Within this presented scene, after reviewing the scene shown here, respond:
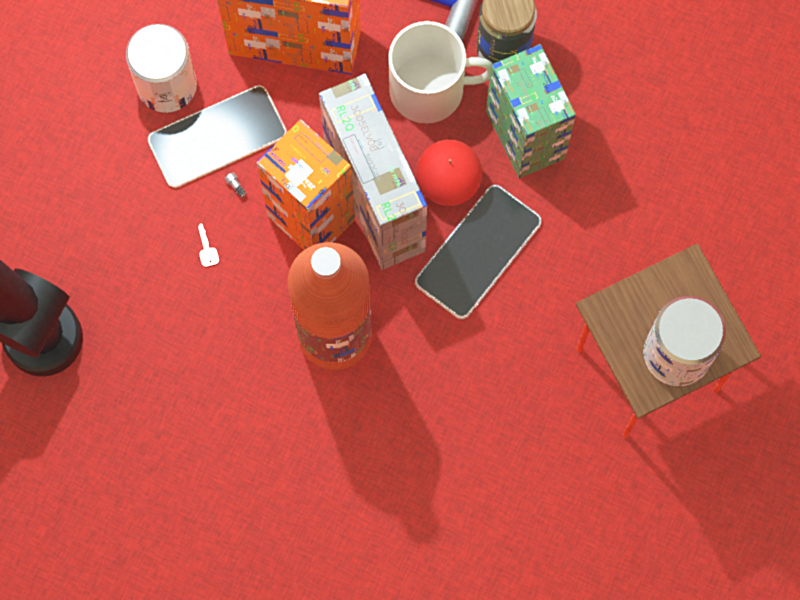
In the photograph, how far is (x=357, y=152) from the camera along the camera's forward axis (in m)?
2.301

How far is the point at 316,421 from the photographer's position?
2.408m

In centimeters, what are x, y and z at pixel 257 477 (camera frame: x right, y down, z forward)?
(-16.6, 20.7, 239.0)

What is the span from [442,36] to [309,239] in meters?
0.299

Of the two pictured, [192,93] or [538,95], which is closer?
[538,95]

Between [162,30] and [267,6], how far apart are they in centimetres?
14.3

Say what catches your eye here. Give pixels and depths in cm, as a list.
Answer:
- can (161, 67): 240.5 cm

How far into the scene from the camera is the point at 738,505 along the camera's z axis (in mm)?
2382

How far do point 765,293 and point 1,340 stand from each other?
0.899 meters

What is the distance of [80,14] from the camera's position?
2541 millimetres

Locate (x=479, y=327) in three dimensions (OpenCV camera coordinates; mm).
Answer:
(95, 33, 2437)

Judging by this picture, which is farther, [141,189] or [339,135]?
[141,189]

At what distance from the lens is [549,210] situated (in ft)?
8.121

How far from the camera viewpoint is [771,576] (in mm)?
2360

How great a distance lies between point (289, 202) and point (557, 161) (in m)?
0.368

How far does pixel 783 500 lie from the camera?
2.383m

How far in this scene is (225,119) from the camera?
2.497m

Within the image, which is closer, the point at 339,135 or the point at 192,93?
the point at 339,135
